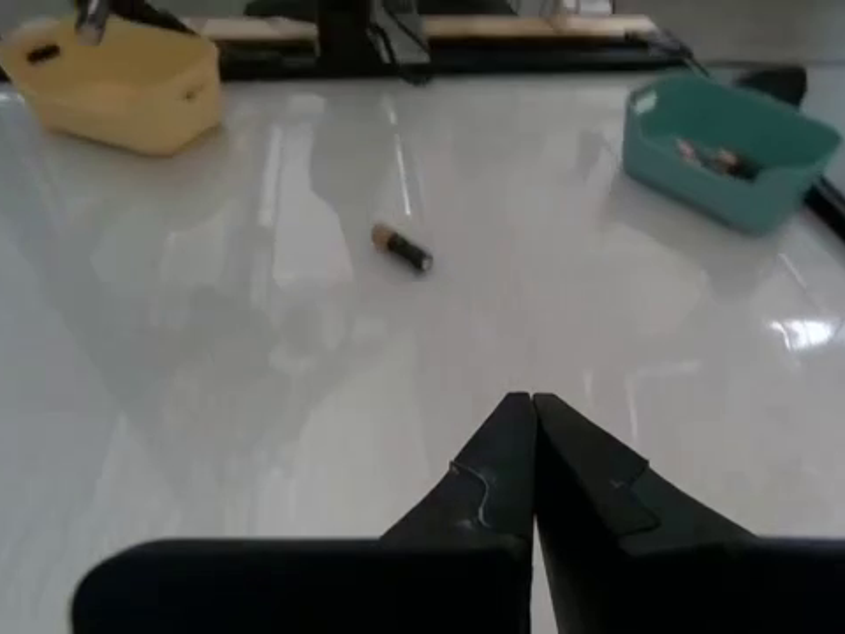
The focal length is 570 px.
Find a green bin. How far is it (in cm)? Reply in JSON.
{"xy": [724, 117], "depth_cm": 49.0}
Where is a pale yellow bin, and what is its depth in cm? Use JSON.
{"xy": [110, 80], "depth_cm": 50.9}
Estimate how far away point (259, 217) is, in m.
0.416
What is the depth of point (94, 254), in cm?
37.8
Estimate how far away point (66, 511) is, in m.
0.257
